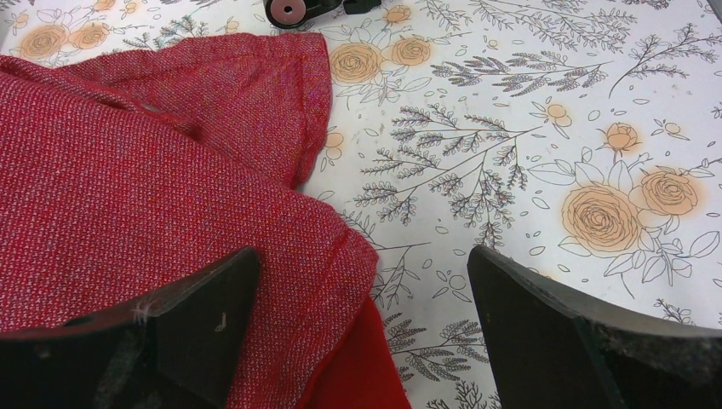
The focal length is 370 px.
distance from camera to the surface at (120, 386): 67 mm
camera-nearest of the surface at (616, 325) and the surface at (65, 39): The surface at (616, 325)
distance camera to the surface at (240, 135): 198 mm
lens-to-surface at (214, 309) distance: 107 mm
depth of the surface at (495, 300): 119 mm
